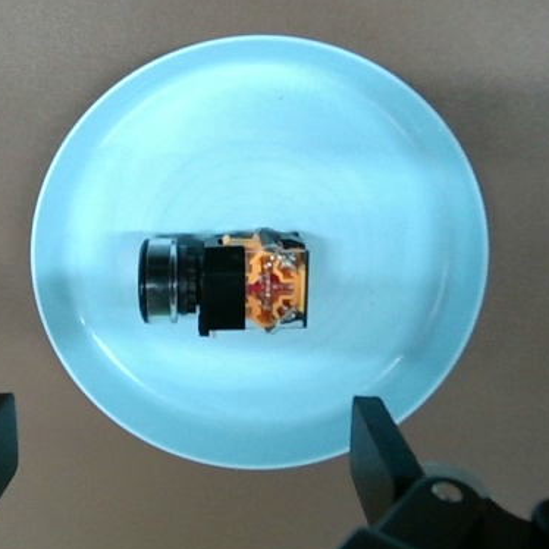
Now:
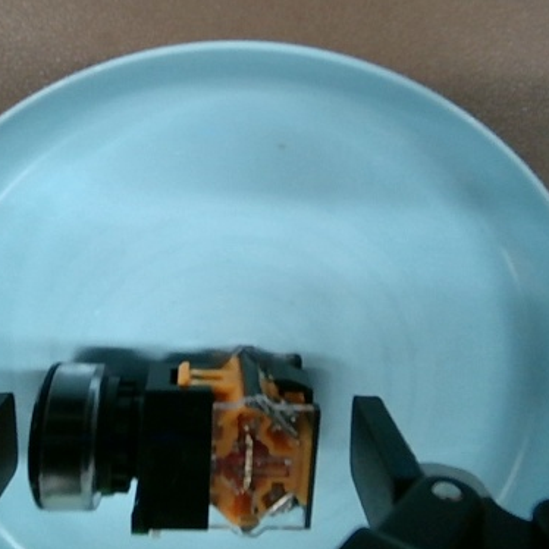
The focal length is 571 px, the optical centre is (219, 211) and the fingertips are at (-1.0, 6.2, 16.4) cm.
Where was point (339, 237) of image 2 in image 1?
[320, 155]
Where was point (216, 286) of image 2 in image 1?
[243, 189]
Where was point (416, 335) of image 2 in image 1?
[371, 216]
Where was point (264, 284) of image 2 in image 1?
[274, 186]
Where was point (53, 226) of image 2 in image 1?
[139, 156]
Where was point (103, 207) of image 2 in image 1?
[169, 143]
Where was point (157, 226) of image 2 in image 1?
[204, 153]
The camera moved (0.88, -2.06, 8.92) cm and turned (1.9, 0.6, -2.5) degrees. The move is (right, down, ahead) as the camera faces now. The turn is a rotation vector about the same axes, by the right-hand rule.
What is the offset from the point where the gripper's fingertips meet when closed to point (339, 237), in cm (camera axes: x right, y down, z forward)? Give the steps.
In image 1: (320, 155)
Lens distortion: small
Corrected for the turn = (320, 155) rotated by (-1.9, -0.6, 2.5) degrees = (316, 178)
Parallax in y = 178 − 237 = -59 px
Pixels from centre = 178 − 211 = -33 px
Depth = (focal length × move down − pixels from centre × move ahead) ÷ parallax = (571 × (-2.06) − (-33) × 8.92) ÷ (-59) = (-1176.26 − (-294.36)) ÷ (-59) = -881.9 ÷ (-59) = 14.9 cm
Right of the camera = (x − centre x) × depth ÷ focal length = (339 − 219) × 14.9 ÷ 571 = 3.1 cm
Down from the camera = (y − centre y) × depth ÷ focal length = (237 − 211) × 14.9 ÷ 571 = 0.7 cm
From the fingertips = (right, down, depth) − fingertips = (3.1, 0.7, 14.9) − (-1.0, 6.2, 16.4) = (4.1, -5.5, -1.5) cm
Between the fingers? no
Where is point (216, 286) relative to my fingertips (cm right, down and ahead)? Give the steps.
In image 1: (243, 189)
Lens distortion: small
Corrected for the turn = (243, 189) rotated by (-1.9, -0.6, 2.5) degrees = (238, 209)
Parallax in y = 209 − 286 = -77 px
Pixels from centre = 209 − 211 = -2 px
Depth = (focal length × move down − pixels from centre × move ahead) ÷ parallax = (571 × (-2.06) − (-2) × 8.92) ÷ (-77) = (-1176.26 − (-17.84)) ÷ (-77) = -1158.42 ÷ (-77) = 15.0 cm
Right of the camera = (x − centre x) × depth ÷ focal length = (216 − 219) × 15.0 ÷ 571 = -0.1 cm
Down from the camera = (y − centre y) × depth ÷ focal length = (286 − 211) × 15.0 ÷ 571 = 2.0 cm
From the fingertips = (right, down, depth) − fingertips = (-0.1, 2.0, 15.0) − (-1.0, 6.2, 16.4) = (0.9, -4.2, -1.4) cm
Between the fingers? no
